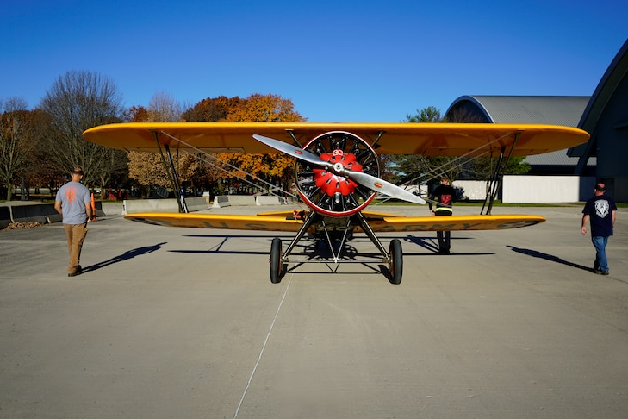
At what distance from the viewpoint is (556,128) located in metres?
6.24

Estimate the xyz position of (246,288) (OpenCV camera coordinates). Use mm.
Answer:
(-1015, 1192, 5979)

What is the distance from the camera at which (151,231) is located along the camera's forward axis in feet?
45.0

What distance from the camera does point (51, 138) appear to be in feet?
101

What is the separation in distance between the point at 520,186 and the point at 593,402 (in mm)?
40761

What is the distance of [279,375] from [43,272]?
592 centimetres

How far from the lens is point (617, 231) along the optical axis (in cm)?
1389

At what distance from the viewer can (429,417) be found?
258cm

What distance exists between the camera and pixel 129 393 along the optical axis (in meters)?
2.89

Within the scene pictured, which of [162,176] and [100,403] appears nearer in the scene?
[100,403]

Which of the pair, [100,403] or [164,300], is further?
[164,300]

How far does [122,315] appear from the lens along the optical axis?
15.3 ft

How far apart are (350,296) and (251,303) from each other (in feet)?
4.48

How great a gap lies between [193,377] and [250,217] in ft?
11.7

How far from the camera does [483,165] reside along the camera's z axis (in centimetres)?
3760

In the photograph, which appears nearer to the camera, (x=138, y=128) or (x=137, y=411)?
(x=137, y=411)

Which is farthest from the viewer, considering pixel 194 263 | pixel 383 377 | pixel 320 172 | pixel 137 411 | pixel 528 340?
pixel 194 263

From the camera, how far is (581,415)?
103 inches

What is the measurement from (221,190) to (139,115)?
1980cm

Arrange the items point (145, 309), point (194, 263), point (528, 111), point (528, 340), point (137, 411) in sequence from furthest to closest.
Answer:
point (528, 111) → point (194, 263) → point (145, 309) → point (528, 340) → point (137, 411)

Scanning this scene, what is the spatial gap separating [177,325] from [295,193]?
121 inches

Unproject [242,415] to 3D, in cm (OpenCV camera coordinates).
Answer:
(-47, 136, 262)

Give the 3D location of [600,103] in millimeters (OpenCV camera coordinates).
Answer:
(28210, -10496, 38283)
